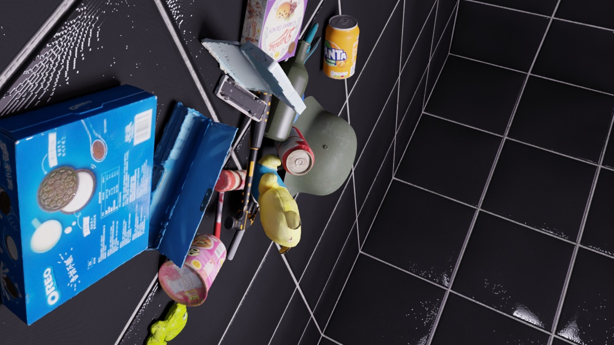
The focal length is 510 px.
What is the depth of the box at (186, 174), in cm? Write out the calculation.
Edges: (205, 116), (153, 249)
True size parallel to the image plane: about 21.7 cm
Size in pixels = sqrt((205 - 153)^2 + (249 - 116)^2) = 143 px
Depth = focal length * true size / size in pixels = 510 * 21.7 / 143 = 77.4 cm
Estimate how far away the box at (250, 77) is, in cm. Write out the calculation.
Edges: (206, 38), (302, 112)
True size parallel to the image plane: about 19.8 cm
Size in pixels = sqrt((302 - 206)^2 + (112 - 38)^2) = 121 px
Depth = focal length * true size / size in pixels = 510 * 19.8 / 121 = 83.5 cm
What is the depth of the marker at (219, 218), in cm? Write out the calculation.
Edges: (221, 191), (216, 237)
True size parallel to the image plane: about 9.3 cm
Size in pixels = sqrt((221 - 216)^2 + (237 - 191)^2) = 46 px
Depth = focal length * true size / size in pixels = 510 * 9.3 / 46 = 103.1 cm
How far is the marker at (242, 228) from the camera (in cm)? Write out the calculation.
Edges: (257, 203), (226, 258)
True size parallel to the image plane: about 14.2 cm
Size in pixels = sqrt((257 - 226)^2 + (258 - 203)^2) = 63 px
Depth = focal length * true size / size in pixels = 510 * 14.2 / 63 = 115.0 cm
